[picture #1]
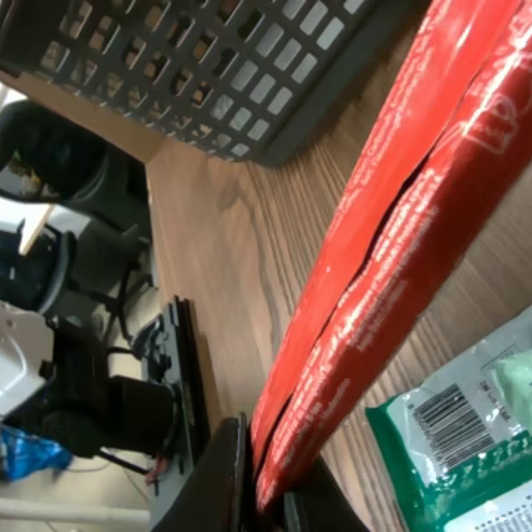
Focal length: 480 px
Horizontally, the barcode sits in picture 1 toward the right.
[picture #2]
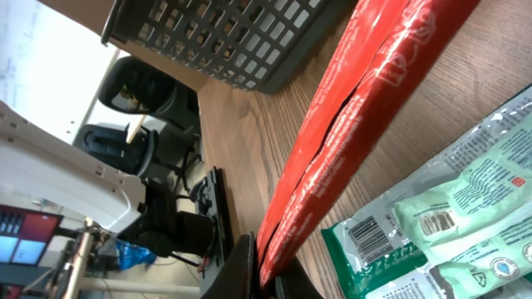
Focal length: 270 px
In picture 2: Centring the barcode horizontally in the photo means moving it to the left.
